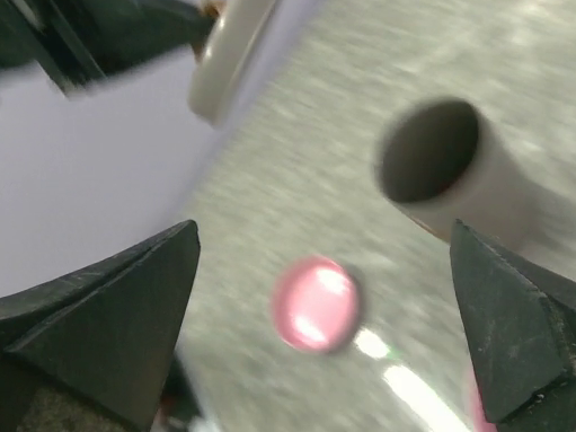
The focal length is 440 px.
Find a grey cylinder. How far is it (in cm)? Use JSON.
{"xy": [445, 168], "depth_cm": 45.1}
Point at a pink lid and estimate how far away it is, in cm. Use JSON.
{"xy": [315, 308], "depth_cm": 56.0}
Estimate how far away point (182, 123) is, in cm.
82.9
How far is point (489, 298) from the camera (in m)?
0.11
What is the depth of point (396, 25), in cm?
71.2
